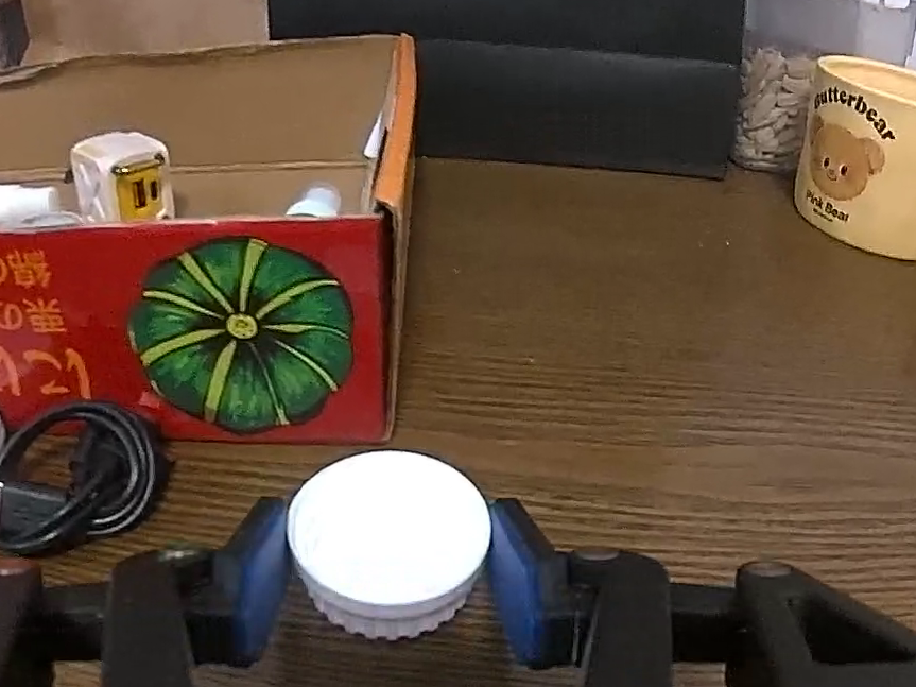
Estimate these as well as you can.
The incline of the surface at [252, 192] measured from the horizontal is 1 deg.
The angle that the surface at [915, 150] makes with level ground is 89 deg.
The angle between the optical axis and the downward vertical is 57 deg.
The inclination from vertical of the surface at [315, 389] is 2 deg.
